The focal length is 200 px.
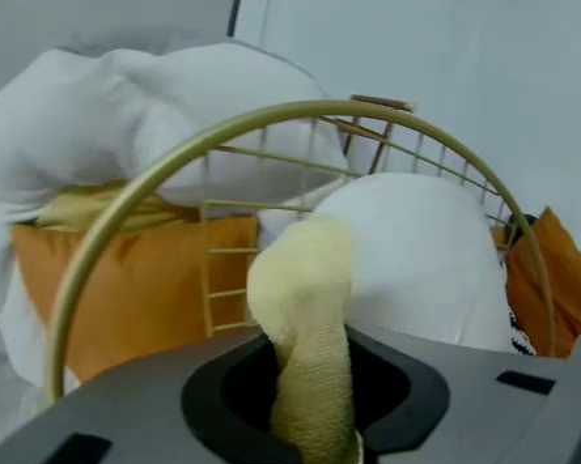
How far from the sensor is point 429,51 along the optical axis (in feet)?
2.03

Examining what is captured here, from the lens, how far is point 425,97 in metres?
0.79

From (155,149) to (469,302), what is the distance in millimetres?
381

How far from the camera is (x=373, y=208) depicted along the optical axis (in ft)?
0.54

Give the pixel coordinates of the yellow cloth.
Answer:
[312, 322]

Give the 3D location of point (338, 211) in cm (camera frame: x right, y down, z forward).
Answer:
(4.2, -1.8, 16.9)

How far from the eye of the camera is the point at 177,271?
0.25 metres

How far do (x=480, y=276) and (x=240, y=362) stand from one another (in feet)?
0.79

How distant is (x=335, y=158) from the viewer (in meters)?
0.20

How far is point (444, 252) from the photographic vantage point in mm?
158

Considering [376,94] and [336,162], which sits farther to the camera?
[376,94]

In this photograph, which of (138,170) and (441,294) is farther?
(138,170)

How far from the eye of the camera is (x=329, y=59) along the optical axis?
63.9 cm

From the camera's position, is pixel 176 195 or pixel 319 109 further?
pixel 176 195

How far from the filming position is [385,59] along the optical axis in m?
0.66

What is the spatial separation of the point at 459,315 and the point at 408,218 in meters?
0.12

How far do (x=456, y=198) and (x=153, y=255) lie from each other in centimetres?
37.7

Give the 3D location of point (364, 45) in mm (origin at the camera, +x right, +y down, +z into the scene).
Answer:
(304, -809, 607)
